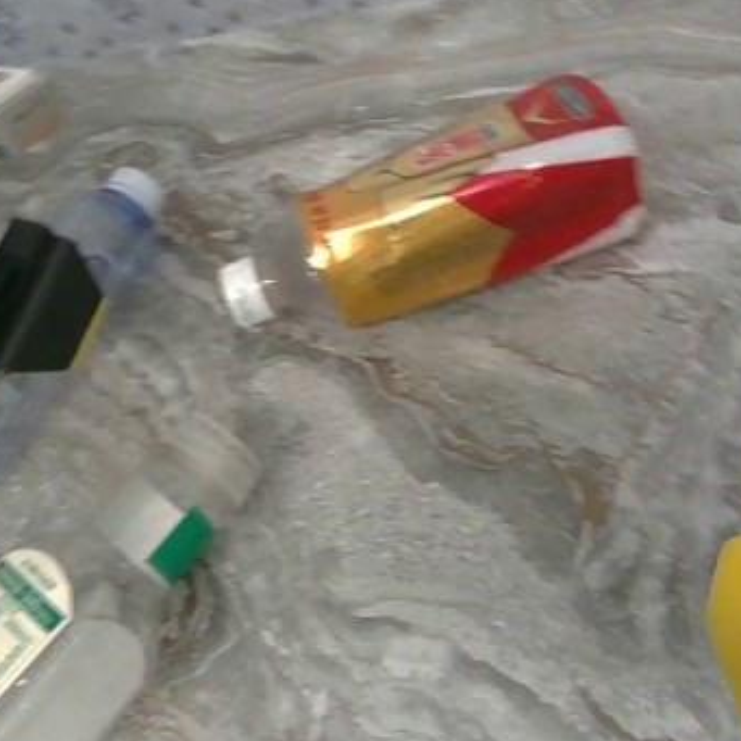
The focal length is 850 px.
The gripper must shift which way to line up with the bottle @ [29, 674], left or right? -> left
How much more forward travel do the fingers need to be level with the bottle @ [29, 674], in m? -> 0.119 m
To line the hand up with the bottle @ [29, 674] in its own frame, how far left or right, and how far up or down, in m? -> 0.082 m left, then 0.162 m down
